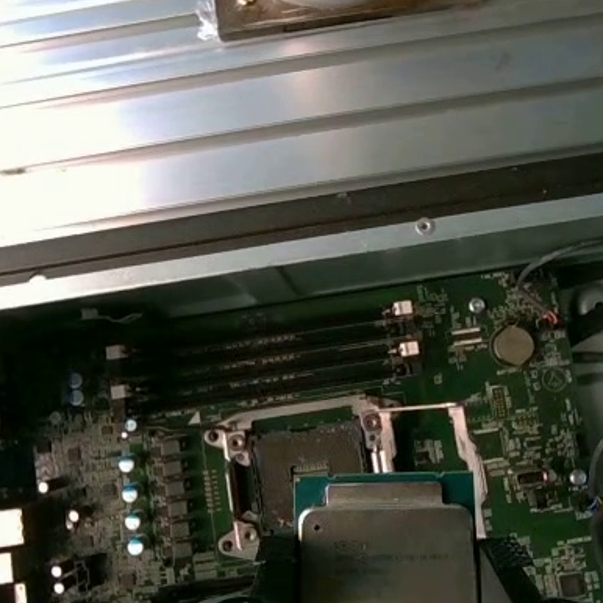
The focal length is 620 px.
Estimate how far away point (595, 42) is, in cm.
33.9
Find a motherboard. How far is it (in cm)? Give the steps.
Pixel: (180, 430)
Edge pixels: (38, 488), (581, 438)
Span in the image = sqrt((581 - 38)**2 + (488 - 438)**2) = 545 px
Actual span ~ 27.8 cm
Distance from the camera = focal length * actual span / span in the image = 620 * 27.8 / 545 = 31.6 cm
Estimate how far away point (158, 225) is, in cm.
18.5
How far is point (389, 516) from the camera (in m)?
0.148
